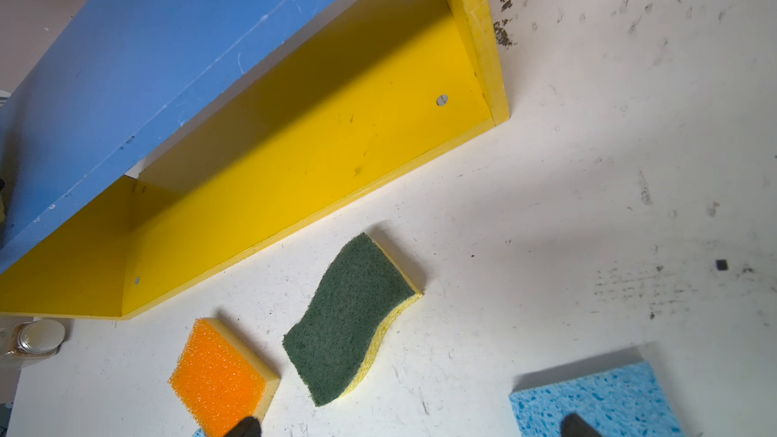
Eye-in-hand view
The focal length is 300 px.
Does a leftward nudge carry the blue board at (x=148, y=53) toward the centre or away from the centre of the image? away from the centre
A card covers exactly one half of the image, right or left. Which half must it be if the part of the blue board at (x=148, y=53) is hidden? left
